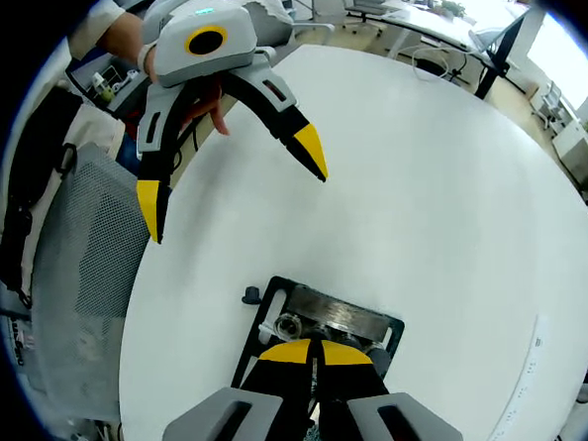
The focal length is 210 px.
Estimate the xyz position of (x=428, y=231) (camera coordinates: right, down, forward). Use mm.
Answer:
(147, 9, 197)

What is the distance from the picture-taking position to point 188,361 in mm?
176

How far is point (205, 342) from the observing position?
18.3cm

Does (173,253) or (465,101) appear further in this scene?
(465,101)

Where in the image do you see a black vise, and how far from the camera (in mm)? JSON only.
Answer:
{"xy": [277, 297], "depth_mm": 189}

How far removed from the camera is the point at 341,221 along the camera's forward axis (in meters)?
0.213

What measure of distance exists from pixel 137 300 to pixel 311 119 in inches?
13.63

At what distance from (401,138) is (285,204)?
0.184 meters

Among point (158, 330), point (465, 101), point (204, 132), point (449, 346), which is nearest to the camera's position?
point (449, 346)

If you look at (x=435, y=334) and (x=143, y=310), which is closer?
(x=435, y=334)

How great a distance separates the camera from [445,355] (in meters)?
0.144

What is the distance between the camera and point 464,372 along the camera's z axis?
5.07 inches

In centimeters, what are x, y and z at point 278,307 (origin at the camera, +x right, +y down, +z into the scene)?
(-1.5, 8.2, 18.6)

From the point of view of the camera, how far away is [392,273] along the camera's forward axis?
187 millimetres

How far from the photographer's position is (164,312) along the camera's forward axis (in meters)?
0.200

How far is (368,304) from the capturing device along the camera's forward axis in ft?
0.589

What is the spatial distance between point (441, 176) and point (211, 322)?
0.324m

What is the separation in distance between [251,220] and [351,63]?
380 millimetres
